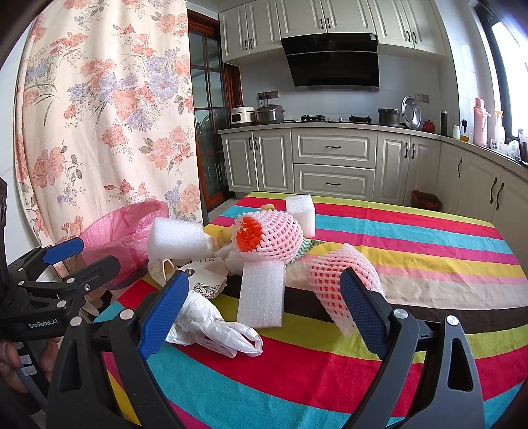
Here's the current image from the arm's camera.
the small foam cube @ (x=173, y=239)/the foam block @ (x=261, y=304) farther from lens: The small foam cube.
